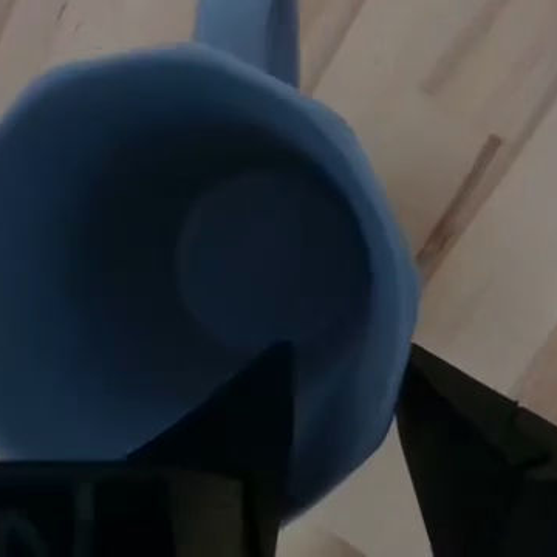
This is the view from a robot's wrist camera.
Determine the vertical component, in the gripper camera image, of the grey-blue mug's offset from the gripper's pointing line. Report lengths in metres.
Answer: 0.013 meters up.
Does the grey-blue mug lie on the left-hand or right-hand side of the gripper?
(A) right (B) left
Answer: B
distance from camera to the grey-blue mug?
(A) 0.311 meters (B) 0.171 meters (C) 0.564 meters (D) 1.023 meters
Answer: B
